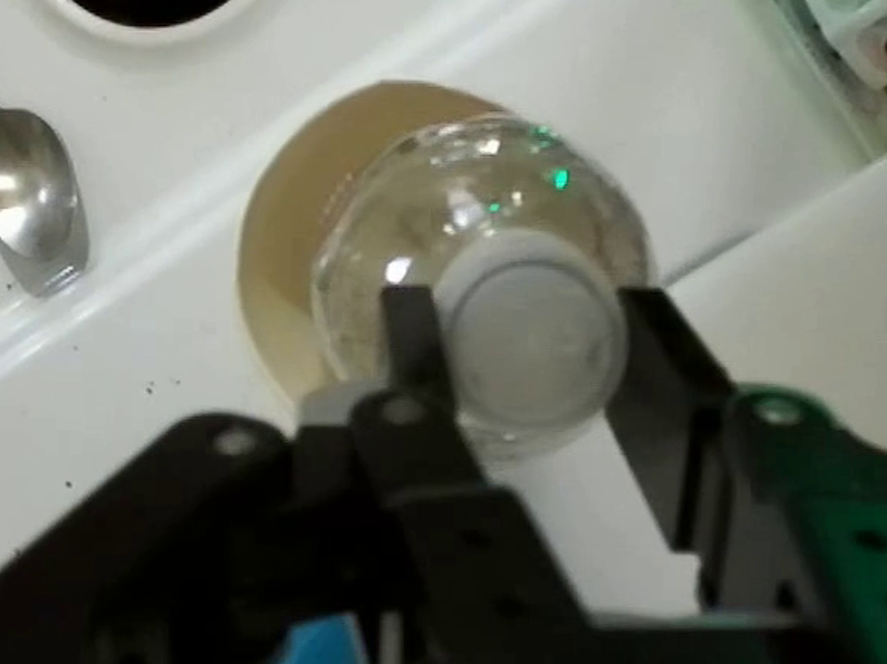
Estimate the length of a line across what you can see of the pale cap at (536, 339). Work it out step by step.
Physical span ≈ 3.0 cm
Endpoints: (509, 227), (559, 432)
Apparent span = sqrt((559 - 509)^2 + (432 - 227)^2) = 211 px
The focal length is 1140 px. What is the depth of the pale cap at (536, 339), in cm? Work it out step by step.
Distance from the camera = focal length * physical span / apparent span = 1140 * 3.0 / 211 = 16.2 cm
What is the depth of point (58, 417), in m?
0.413
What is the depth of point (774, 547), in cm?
10.3
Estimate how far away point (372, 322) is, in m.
0.184
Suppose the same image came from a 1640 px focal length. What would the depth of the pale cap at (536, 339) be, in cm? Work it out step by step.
Distance from the camera = focal length * physical span / apparent span = 1640 * 3.0 / 211 = 23.3 cm
